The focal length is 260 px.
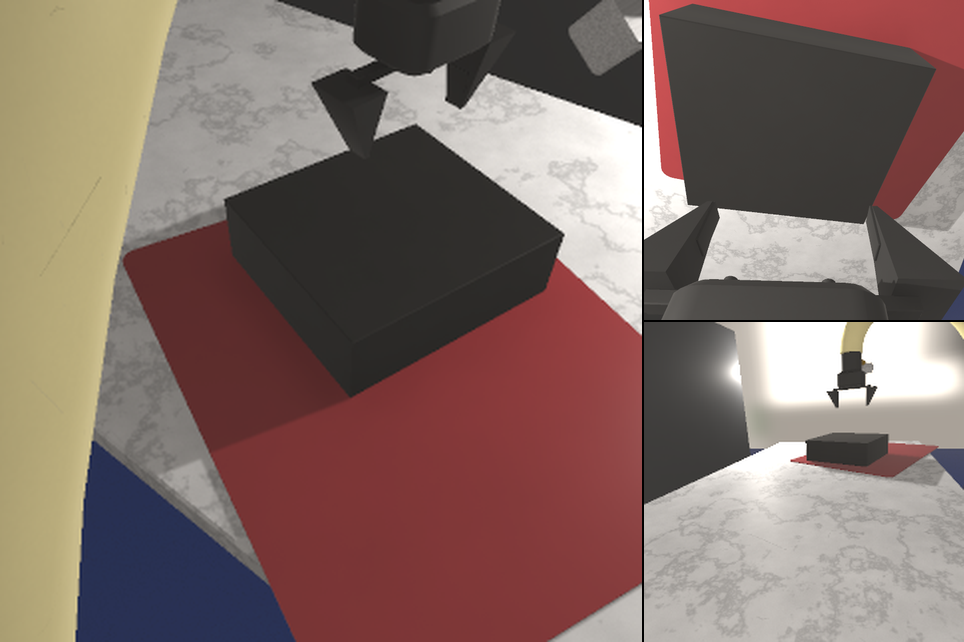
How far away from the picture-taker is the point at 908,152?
295 millimetres

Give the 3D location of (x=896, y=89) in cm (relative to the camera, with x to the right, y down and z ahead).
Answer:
(6.8, -5.2, 18.8)

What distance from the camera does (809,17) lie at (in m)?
0.214

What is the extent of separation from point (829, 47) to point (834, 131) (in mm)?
64

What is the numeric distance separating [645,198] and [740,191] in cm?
17.8

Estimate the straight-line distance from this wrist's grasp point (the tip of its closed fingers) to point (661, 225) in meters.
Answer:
0.316

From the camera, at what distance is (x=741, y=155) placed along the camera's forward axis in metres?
0.226

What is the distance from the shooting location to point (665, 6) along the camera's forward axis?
0.695ft

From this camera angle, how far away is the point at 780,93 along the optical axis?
0.628ft

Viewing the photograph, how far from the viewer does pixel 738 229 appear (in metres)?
0.387

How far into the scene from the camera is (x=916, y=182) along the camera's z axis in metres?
0.324

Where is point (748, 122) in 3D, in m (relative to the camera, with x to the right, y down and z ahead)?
(-0.044, -0.030, 0.206)

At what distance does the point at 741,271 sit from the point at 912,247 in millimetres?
411

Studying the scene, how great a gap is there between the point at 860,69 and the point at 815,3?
0.248ft

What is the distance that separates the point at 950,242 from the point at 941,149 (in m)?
0.197

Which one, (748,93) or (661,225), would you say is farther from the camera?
(661,225)

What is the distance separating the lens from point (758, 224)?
0.379m

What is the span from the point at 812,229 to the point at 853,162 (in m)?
0.189

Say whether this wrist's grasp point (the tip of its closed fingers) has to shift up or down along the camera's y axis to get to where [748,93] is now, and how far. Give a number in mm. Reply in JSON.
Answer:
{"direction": "up", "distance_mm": 78}

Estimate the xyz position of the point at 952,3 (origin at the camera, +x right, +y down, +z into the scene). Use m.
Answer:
(0.121, -0.127, 0.206)

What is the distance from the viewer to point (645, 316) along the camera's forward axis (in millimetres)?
706
